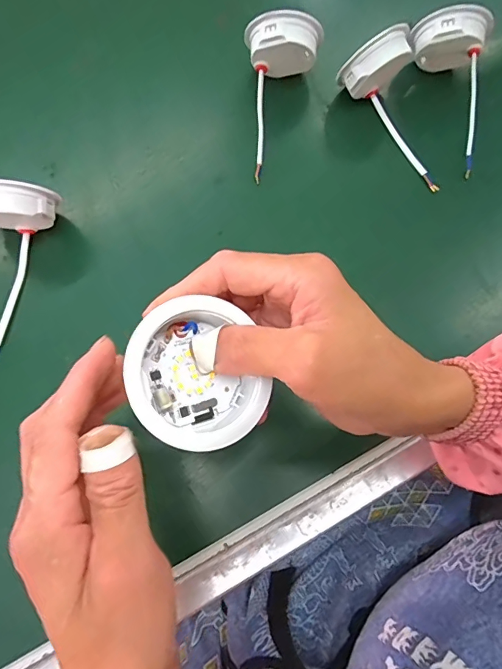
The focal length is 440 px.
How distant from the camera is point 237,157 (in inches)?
16.20

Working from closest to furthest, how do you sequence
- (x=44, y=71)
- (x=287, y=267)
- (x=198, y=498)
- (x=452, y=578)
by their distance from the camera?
1. (x=287, y=267)
2. (x=452, y=578)
3. (x=198, y=498)
4. (x=44, y=71)

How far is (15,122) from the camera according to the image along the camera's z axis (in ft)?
1.474

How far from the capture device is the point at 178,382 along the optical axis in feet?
0.735

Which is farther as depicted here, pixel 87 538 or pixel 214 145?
pixel 214 145

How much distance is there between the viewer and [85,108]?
44.5cm

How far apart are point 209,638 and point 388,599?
204mm

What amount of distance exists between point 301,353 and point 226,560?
0.635 feet

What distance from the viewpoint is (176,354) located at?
0.744 ft

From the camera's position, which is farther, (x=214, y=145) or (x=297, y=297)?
(x=214, y=145)

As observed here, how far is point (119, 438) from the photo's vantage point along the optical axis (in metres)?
0.195

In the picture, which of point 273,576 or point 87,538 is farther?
point 273,576

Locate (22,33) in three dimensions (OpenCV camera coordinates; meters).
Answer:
(-0.251, -0.330, 0.485)

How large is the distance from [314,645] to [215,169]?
0.403m

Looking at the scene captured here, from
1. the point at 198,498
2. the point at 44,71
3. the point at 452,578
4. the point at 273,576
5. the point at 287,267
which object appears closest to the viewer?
the point at 287,267

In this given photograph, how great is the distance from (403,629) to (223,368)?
18.5cm

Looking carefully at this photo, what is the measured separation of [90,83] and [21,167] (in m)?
0.133

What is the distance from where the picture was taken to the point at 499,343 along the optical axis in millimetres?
279

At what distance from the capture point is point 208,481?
17.10 inches

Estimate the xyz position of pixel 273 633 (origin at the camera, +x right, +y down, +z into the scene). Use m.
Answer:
(0.017, 0.226, 0.335)

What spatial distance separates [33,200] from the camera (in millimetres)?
339

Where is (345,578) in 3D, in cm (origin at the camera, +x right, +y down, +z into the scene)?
(7.4, 19.2, 34.7)

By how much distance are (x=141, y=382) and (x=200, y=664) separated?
13.73 inches
